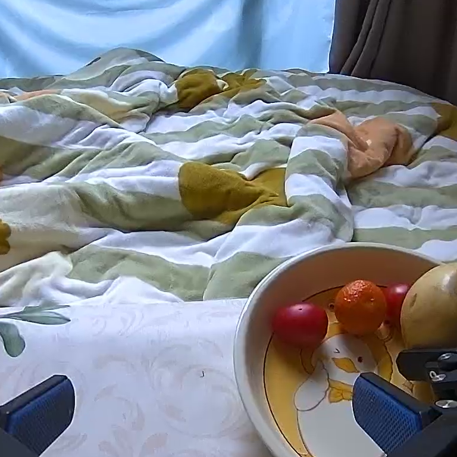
Someone directly in front of the camera, looking back at it, wants to face the white bowl at 326,269. Should they turn left or right?
=> left
Would pulling the red tomato at 300,325 to the left bring it closer to the centre of the photo?
=> yes
Of right or left, which half of the picture contains the small orange fruit at 359,301?
=> right
